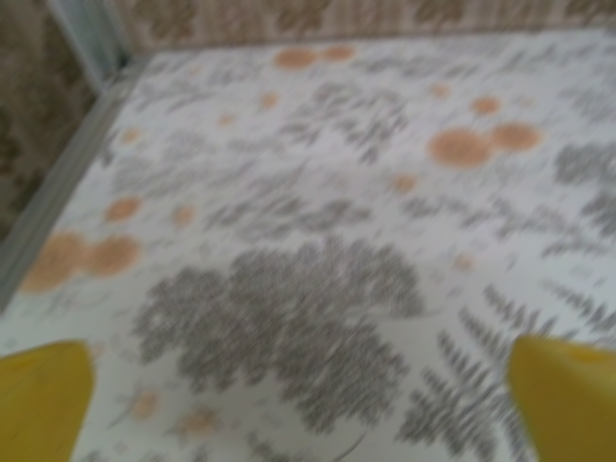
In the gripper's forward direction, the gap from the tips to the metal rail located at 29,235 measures 19.1 centimeters.
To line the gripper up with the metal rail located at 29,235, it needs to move 19.2 centimeters to the left.
